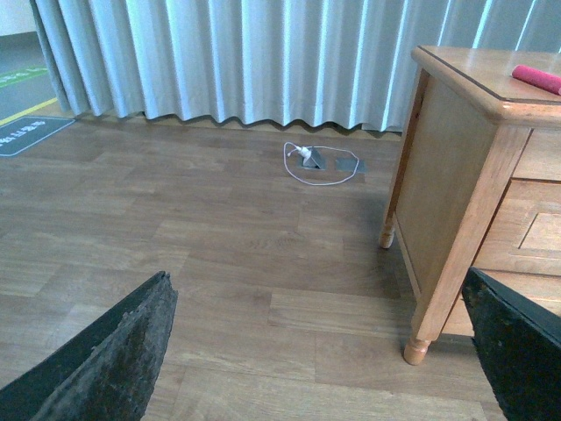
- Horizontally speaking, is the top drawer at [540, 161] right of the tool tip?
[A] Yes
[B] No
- A
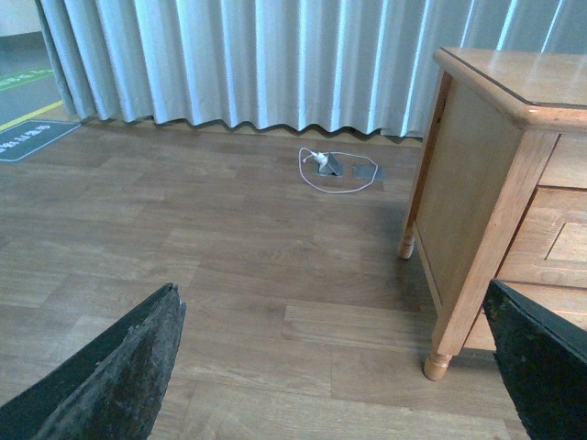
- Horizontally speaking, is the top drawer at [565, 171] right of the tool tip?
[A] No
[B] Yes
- B
